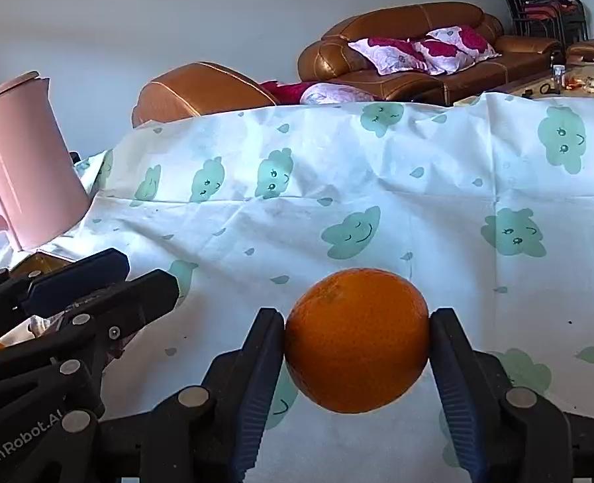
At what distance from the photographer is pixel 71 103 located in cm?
208.3

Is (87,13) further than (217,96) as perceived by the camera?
Yes

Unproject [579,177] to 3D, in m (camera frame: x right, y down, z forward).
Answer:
(0.233, -0.051, 0.275)

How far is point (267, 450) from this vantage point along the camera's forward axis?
17.3cm

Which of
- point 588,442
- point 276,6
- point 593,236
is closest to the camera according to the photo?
point 588,442

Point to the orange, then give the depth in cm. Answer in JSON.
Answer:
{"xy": [357, 341], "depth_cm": 10.5}

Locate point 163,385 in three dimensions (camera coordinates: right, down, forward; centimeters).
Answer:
(-8.1, 8.5, 22.3)

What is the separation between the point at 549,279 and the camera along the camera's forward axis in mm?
210

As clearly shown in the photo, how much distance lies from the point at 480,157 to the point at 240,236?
21.9 cm

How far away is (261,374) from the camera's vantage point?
97mm

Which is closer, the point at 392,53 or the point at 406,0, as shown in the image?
the point at 392,53

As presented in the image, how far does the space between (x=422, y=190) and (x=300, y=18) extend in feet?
8.932

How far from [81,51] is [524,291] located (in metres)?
2.563

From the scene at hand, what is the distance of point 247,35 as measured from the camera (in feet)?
8.082

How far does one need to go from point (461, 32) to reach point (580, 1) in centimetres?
171.8

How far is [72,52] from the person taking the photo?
1.967 meters

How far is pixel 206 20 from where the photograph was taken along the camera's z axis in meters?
2.297

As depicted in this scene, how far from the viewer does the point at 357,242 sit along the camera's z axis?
0.997 ft
